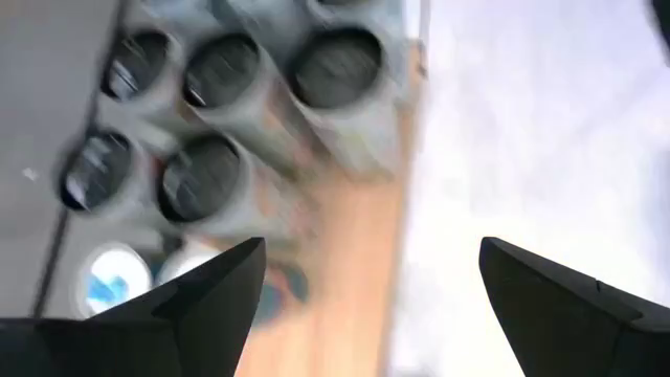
The distance from the fingertips to the can tops is 146 millimeters.
